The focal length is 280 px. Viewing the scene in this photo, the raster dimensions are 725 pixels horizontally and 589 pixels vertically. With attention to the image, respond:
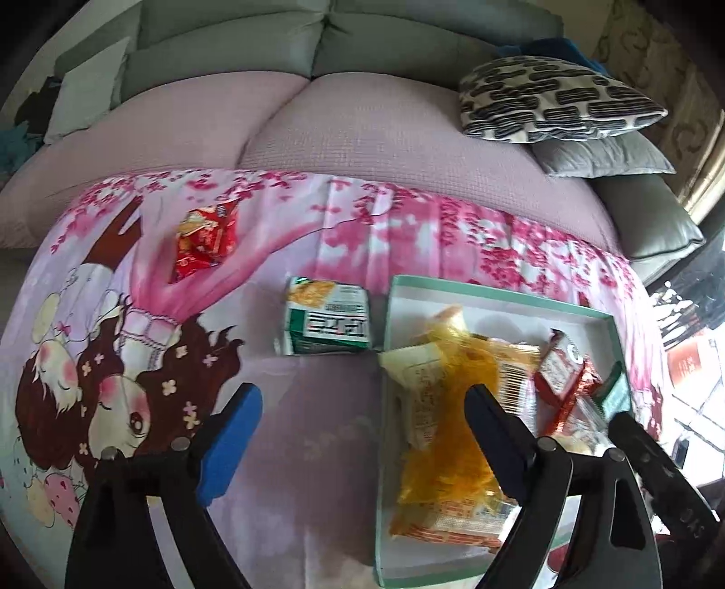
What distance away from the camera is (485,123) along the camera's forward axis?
363 mm

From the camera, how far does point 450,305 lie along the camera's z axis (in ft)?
0.784

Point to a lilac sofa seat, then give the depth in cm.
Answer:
(362, 126), 36.5 cm

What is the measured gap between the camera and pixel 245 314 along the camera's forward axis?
0.699 ft

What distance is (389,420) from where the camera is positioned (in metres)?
0.178

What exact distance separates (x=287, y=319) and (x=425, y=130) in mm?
390

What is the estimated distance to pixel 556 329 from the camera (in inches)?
8.92

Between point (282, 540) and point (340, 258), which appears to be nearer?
point (282, 540)

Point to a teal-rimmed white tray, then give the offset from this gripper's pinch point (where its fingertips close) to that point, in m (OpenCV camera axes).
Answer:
[498, 294], offset (0.123, -0.050, 0.097)

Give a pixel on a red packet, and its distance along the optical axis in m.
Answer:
[205,240], 0.190 m

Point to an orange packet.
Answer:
(453, 430)

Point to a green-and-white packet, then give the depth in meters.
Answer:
[329,324], 0.192 meters

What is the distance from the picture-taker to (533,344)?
234mm

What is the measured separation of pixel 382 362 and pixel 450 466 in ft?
0.260

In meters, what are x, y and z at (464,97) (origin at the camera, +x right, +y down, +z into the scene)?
(0.199, -0.412, 0.390)

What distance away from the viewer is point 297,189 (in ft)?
0.937

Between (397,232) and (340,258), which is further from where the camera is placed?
(397,232)

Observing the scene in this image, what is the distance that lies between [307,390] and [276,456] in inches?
2.14

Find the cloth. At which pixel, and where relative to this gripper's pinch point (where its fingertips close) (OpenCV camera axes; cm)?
(136, 339), offset (-19.7, -1.0, 5.4)

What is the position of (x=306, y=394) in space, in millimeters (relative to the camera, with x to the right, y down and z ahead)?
(-39, 60, 192)

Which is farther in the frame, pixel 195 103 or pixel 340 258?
pixel 195 103

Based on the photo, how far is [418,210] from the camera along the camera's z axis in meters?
0.293

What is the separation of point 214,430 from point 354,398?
0.132 meters
